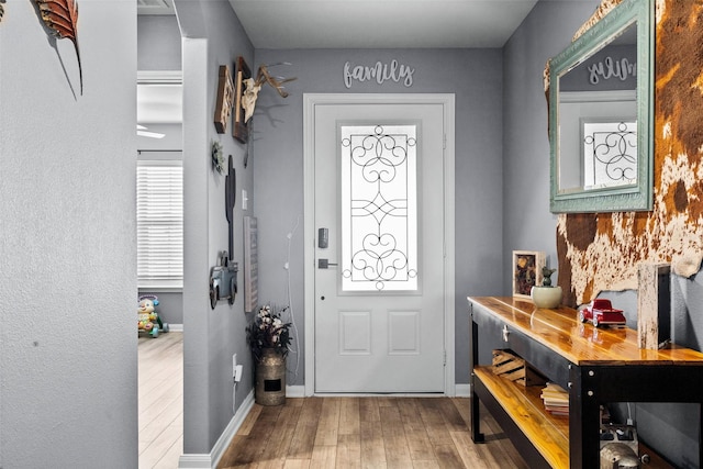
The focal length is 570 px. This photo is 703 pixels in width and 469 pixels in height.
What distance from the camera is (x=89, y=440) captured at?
1.51 meters

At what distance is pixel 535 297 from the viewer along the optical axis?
9.22 ft

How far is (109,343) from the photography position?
1635 millimetres

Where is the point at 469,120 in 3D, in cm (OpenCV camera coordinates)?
(87, -85, 424)

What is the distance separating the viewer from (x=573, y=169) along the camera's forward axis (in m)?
2.78

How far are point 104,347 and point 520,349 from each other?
1.56m

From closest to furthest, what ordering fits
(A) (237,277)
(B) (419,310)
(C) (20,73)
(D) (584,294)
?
(C) (20,73)
(D) (584,294)
(A) (237,277)
(B) (419,310)

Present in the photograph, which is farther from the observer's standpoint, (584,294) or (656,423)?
(584,294)

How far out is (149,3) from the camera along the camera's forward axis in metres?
3.57

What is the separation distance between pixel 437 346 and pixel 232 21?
8.65 ft

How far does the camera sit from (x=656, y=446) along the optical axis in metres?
2.07

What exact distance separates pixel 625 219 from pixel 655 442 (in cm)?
84

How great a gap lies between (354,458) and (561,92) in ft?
7.23

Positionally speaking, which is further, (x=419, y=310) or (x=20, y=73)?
(x=419, y=310)

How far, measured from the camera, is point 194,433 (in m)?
2.90

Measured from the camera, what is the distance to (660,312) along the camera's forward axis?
1789 millimetres

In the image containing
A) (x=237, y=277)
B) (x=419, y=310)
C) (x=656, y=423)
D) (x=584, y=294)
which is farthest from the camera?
(x=419, y=310)

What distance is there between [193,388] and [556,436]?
174 cm

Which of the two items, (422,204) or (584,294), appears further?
(422,204)

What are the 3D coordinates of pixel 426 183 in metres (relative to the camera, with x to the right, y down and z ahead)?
(0.55, -0.37, 4.21)

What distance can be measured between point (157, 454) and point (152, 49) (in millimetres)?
2510

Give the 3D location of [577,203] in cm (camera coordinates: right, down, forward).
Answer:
(107, -15, 272)

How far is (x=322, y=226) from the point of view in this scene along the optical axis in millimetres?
4223
